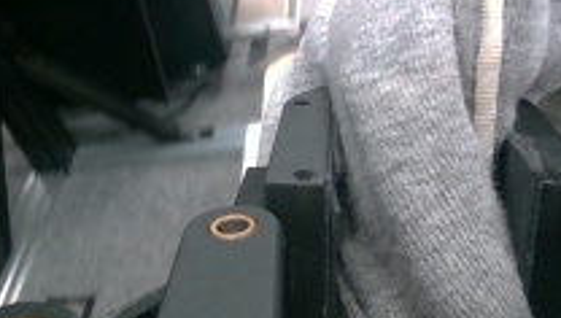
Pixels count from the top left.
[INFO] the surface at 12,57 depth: 1.22 meters
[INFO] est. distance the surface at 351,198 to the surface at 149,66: 1.29 meters
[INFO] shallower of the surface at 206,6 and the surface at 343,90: The surface at 343,90
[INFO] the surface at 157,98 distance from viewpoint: 1.40 meters
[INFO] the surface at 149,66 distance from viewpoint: 1.33 meters
